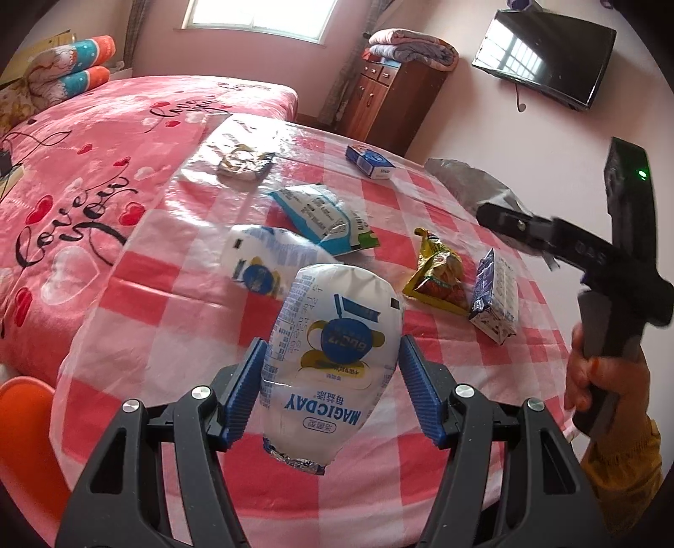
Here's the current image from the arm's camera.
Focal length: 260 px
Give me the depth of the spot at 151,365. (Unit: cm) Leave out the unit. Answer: 12.6
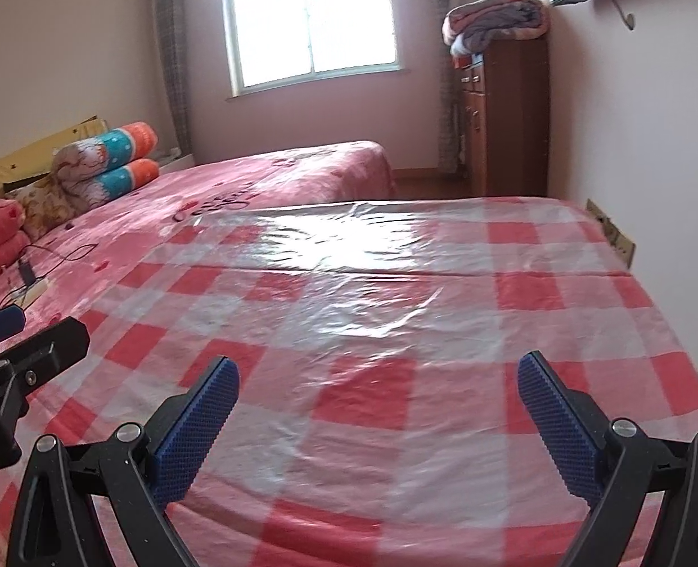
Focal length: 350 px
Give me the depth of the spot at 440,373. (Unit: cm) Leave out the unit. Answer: 21.3
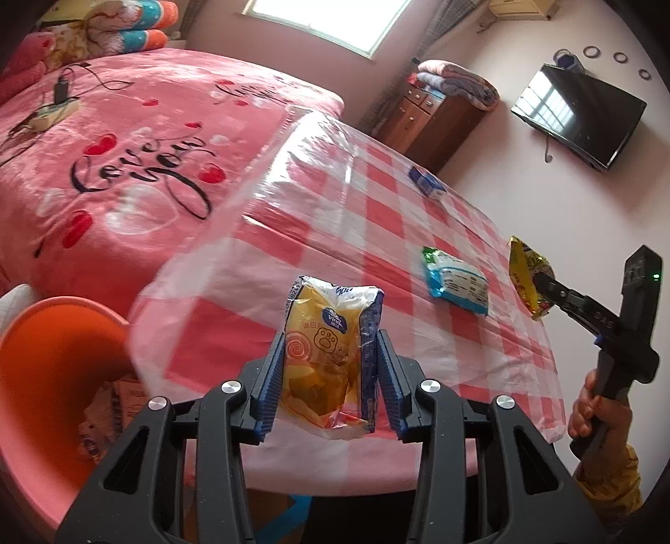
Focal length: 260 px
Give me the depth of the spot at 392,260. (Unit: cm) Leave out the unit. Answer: 26.2
